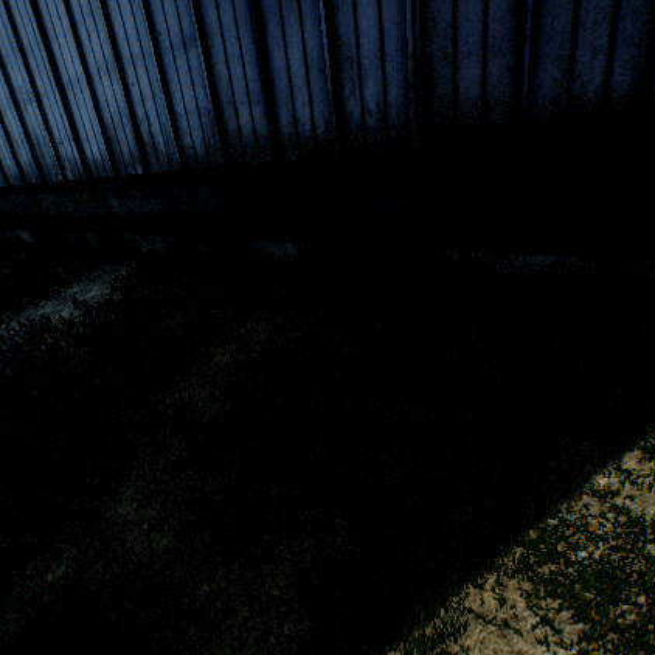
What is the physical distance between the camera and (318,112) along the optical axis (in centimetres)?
879

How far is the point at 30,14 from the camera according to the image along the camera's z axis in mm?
12402

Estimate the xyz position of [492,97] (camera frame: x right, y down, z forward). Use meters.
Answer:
(2.14, -3.06, 7.20)

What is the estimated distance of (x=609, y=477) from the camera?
525 cm

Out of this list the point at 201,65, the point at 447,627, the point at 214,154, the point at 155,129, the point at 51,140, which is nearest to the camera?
the point at 447,627

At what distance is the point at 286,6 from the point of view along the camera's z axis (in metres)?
8.38

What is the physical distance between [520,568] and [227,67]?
369 inches

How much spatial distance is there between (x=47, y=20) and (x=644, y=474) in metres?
15.2

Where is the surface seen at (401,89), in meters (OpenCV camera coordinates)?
(1.02, -3.52, 7.85)

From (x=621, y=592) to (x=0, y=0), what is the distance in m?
17.6

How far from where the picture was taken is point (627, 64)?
6.31m

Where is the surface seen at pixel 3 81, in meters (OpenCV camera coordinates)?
(-9.84, -7.39, 14.46)

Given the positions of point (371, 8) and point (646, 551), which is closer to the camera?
point (646, 551)

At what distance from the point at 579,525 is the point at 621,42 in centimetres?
533

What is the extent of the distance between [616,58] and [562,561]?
5.57 metres

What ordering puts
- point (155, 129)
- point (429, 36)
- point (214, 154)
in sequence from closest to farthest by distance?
point (429, 36)
point (214, 154)
point (155, 129)

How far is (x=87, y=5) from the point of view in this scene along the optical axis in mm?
11048

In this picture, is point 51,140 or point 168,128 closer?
point 168,128

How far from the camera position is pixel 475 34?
7040 millimetres

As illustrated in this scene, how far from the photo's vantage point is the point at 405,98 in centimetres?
787

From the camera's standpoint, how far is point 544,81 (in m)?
6.82

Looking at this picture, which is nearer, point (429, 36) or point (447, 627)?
point (447, 627)

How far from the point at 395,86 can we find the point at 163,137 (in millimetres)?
5908
